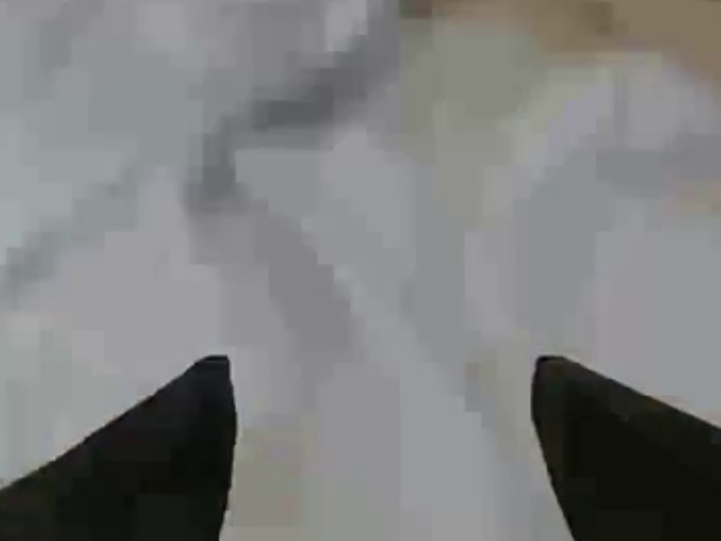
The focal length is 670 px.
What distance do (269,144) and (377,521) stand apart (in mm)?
188

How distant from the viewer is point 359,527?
0.878ft

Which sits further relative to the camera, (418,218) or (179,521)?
(418,218)

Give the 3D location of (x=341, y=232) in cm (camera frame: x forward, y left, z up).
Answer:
(32.1, 1.0, 1.8)

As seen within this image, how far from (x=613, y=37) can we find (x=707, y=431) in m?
0.321

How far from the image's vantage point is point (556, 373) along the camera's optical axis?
0.100 m

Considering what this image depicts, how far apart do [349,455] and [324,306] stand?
0.231 ft

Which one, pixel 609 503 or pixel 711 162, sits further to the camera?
pixel 711 162

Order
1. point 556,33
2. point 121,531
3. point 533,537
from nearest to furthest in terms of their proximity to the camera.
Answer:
point 121,531 < point 533,537 < point 556,33

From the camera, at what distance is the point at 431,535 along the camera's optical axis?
0.260 metres

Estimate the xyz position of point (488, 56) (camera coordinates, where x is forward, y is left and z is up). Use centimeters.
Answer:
(35.6, -6.8, 11.4)

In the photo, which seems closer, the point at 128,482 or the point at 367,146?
the point at 128,482

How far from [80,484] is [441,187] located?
0.280 meters

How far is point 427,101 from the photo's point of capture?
347mm

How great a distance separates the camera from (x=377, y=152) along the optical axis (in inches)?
13.18

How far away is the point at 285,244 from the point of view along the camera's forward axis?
321 millimetres

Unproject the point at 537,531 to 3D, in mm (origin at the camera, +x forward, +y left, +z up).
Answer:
(253, -67, -99)

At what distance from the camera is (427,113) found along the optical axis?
0.344 m

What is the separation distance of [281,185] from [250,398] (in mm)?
106

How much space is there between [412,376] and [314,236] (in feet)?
0.270

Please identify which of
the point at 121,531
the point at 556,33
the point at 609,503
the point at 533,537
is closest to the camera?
the point at 121,531

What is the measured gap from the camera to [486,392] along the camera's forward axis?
0.282 m

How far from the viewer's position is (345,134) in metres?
0.337
